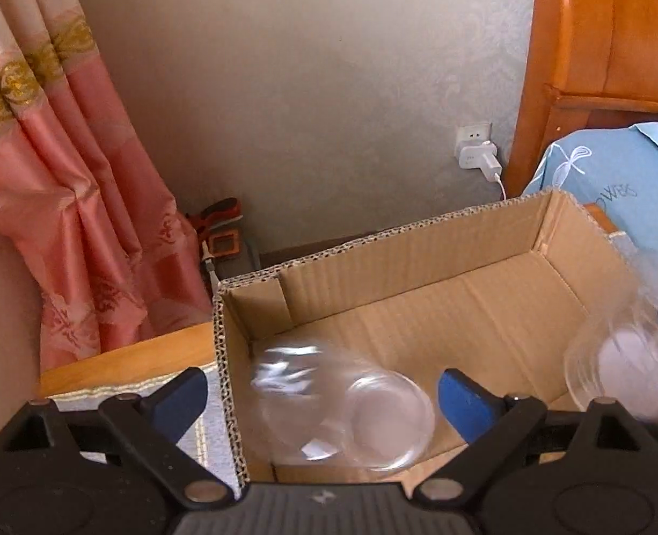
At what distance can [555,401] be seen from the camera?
0.218 metres

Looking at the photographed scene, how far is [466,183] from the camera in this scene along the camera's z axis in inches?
36.43

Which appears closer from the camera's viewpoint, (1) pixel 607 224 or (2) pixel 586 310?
(2) pixel 586 310

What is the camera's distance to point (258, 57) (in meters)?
0.623

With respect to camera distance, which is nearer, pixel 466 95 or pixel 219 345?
pixel 219 345

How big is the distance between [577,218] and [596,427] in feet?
0.715

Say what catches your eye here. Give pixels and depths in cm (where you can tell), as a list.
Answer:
- open cardboard box [435,251]: 26.0 cm
- clear cup [339,411]
- pink curtain [59,175]: 37.7 cm
- clear square container [650,363]

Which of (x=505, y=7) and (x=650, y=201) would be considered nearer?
(x=650, y=201)

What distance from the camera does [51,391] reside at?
10.26 inches

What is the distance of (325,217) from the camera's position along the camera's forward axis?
930 millimetres

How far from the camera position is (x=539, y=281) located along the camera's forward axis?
279 mm

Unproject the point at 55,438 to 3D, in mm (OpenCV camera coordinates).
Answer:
(-58, 36, 65)

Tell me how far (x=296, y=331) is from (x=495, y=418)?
0.609ft

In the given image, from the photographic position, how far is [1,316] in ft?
1.356

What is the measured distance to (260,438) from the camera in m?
0.203

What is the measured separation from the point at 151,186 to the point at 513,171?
69.7 centimetres

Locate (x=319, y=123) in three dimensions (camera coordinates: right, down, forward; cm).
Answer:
(-1.8, -28.0, 74.8)

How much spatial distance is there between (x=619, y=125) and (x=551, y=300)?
59.9 cm
